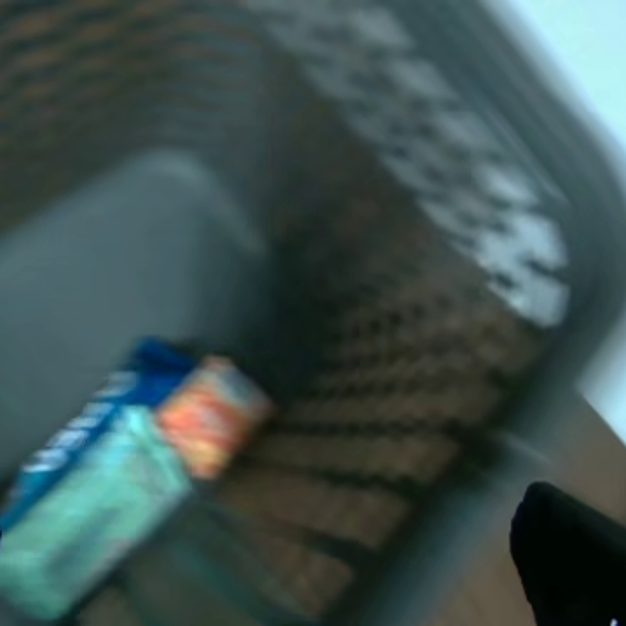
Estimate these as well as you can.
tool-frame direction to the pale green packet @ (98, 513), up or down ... down
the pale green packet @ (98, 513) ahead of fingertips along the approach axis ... 0.19 meters
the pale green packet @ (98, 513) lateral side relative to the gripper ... left
